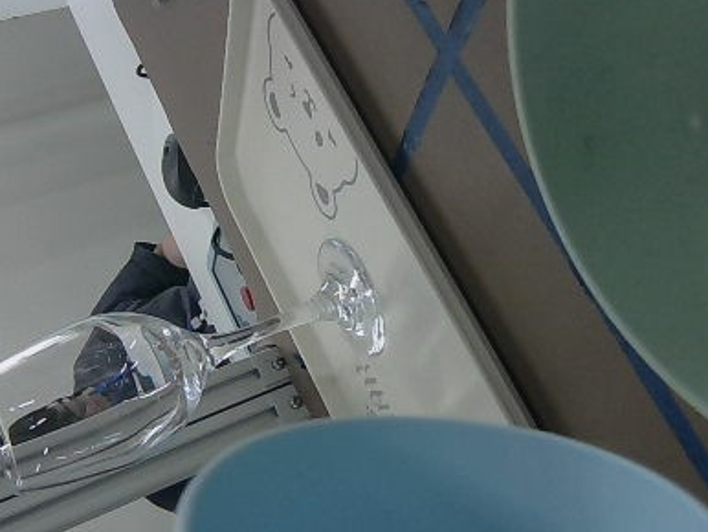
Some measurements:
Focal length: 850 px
[request] What distance is the surface at <564, 68> from the camera at, in cm? Tell me briefly.
[reply] Approximately 18.8 cm.
[request] Which is nearer in depth, the surface at <619, 88> or the surface at <413, 11>? Answer in a sentence.
[reply] The nearer one is the surface at <619, 88>.
[request] how much deeper in the frame is the surface at <90, 406> than the surface at <565, 305>
(Unit: cm) Tell me briefly.
[reply] 10.5 cm, approximately.
